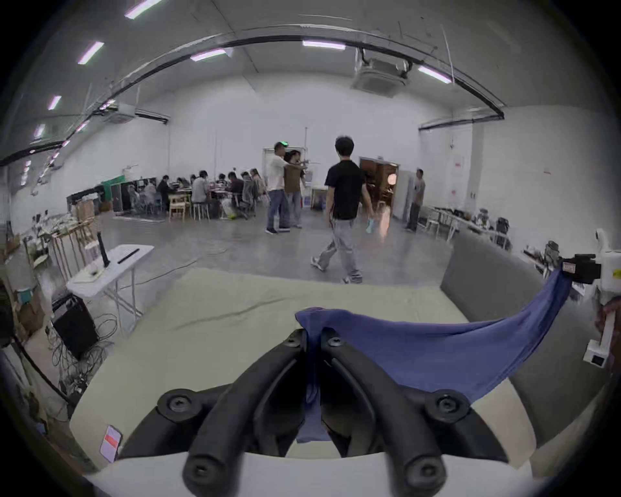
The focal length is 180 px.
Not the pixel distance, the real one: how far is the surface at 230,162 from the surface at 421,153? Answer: About 750 cm.
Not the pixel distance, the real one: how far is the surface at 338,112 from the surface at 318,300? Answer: About 688 cm.
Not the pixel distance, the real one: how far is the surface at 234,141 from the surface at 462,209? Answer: About 909 cm.
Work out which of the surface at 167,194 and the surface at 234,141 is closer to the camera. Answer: The surface at 167,194.
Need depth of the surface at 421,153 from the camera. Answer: About 584 cm.
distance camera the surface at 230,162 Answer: About 604 cm.
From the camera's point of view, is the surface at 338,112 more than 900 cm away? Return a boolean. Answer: False
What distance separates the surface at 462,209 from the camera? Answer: About 548 cm.
